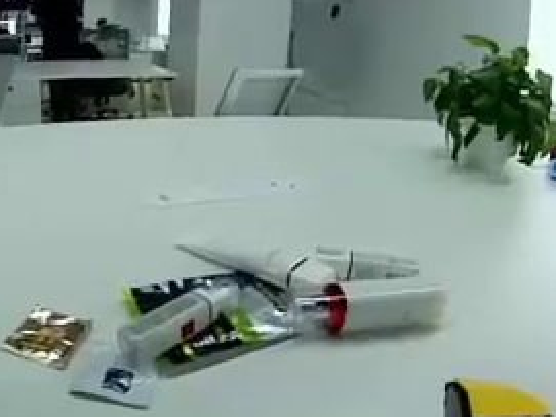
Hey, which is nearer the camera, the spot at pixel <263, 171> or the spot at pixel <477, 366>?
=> The spot at pixel <477, 366>.
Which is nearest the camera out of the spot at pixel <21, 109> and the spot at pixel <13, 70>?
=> The spot at pixel <13, 70>.
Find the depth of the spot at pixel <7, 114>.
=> 188.4 centimeters.
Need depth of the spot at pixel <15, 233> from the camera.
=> 48.1 centimeters.
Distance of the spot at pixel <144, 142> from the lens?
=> 93.8 centimeters.
